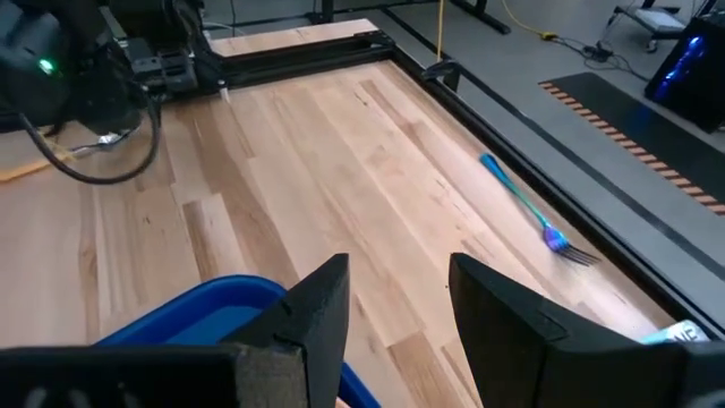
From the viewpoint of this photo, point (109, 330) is 0.32 m away.
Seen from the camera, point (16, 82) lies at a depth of 0.28 m.
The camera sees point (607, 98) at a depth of 2.59 m.
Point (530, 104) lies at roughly 2.45 m from the camera.
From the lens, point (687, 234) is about 1.73 m away.
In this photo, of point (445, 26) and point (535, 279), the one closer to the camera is point (535, 279).
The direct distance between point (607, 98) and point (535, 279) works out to 2.81 m.
